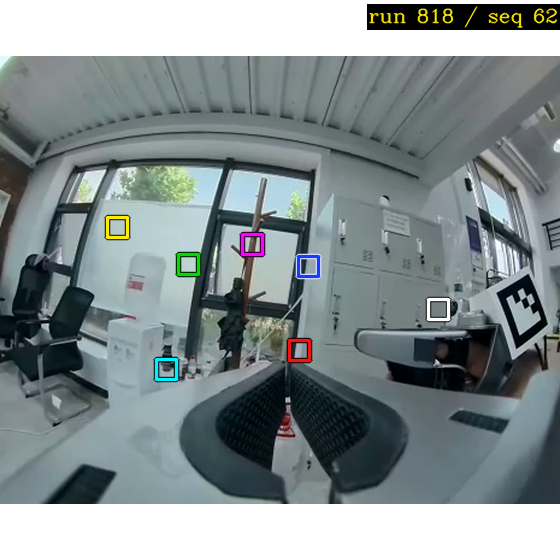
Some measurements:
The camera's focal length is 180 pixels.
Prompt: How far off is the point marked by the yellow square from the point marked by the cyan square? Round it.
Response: Around 1.6 meters.

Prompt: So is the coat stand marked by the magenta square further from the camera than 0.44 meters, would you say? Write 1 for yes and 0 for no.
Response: 1

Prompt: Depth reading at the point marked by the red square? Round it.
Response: Looks like 1.4 meters.

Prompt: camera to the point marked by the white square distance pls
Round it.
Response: Close to 1.0 meters.

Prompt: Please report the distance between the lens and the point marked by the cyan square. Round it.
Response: Estimated at 1.4 meters.

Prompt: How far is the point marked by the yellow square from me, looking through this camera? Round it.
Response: Roughly 1.6 meters.

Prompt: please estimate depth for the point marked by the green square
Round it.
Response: Close to 1.6 meters.

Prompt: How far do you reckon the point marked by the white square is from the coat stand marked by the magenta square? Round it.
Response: Looks like 1.3 meters.

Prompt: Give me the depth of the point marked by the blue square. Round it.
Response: It's about 1.5 meters away.

